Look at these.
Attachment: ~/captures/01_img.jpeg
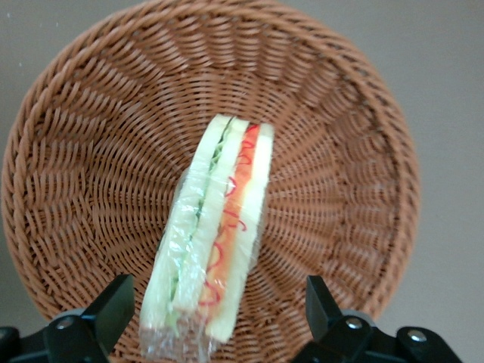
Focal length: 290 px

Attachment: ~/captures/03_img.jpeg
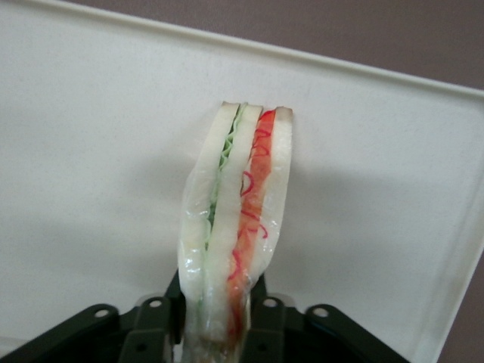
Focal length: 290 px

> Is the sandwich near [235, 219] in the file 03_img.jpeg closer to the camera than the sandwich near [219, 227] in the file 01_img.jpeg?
Yep.
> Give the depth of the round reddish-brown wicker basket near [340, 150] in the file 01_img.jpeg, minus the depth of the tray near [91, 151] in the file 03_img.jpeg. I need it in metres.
0.046 meters.
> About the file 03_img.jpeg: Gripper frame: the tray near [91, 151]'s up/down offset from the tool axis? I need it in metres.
Up: 0.069 meters.
